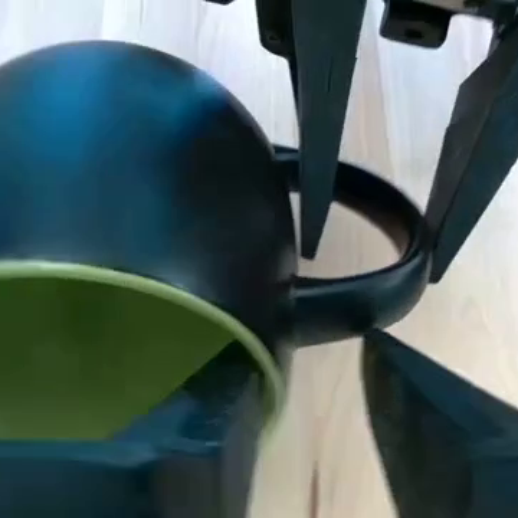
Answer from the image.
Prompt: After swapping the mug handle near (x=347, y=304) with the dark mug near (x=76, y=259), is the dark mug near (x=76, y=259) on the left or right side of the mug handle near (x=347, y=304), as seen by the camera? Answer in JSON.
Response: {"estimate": "right"}

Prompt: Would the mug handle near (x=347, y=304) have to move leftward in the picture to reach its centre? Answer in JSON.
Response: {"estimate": "yes"}

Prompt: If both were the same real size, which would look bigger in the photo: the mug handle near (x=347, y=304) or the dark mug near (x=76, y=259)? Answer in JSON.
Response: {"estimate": "the dark mug"}

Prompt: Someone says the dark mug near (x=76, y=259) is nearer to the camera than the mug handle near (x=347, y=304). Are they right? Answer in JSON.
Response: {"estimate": "yes"}

